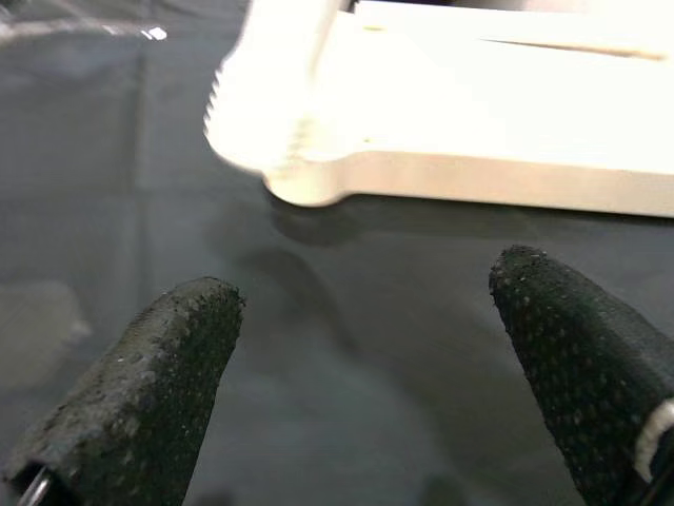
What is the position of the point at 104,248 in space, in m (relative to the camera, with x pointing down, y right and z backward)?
(-0.003, -0.132, -0.239)

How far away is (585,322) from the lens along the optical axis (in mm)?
70

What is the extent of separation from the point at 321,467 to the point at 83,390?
135mm

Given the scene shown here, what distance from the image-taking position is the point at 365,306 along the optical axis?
234 mm

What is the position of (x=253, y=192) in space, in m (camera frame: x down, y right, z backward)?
(-0.040, -0.057, -0.282)

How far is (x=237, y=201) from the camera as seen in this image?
0.903 ft

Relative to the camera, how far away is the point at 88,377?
0.063 meters

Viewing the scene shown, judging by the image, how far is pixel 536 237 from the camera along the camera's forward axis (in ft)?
0.927

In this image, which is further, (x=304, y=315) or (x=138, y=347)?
(x=304, y=315)

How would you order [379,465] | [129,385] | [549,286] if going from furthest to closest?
[379,465] → [549,286] → [129,385]

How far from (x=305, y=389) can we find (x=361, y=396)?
0.026m

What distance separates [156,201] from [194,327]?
21.7 cm

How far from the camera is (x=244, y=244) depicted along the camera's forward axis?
0.833 ft

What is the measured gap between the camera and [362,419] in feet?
0.625

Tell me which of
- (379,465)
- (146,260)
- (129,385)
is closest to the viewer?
(129,385)

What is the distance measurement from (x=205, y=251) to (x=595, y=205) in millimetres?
258

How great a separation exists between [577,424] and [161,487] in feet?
0.220

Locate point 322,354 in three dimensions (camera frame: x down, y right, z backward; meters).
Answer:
(0.050, -0.008, -0.211)

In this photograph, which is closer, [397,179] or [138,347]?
[138,347]

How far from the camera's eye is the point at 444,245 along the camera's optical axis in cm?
26.9

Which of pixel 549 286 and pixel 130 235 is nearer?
pixel 549 286

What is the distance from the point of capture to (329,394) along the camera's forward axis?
196mm

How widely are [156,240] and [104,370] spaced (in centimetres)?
19.8
